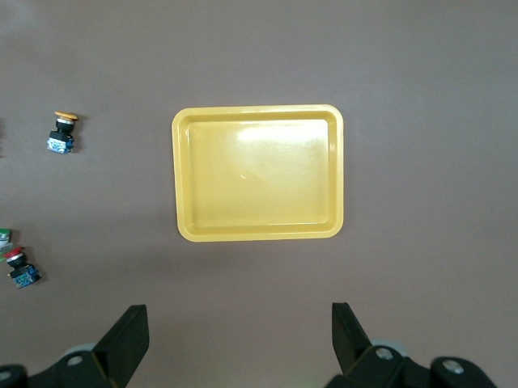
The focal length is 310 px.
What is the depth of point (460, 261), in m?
0.664
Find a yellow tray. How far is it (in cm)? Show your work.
Position in the image: (260, 169)
Endpoints: (175, 175), (343, 171)
Apparent size = sqrt((343 - 175)**2 + (175 - 171)**2) = 168 px
Actual size ~ 33.0 cm
Distance = focal length * actual size / apparent size = 310 * 33.0 / 168 = 60.9 cm
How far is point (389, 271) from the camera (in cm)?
66.6
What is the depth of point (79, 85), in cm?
62.1
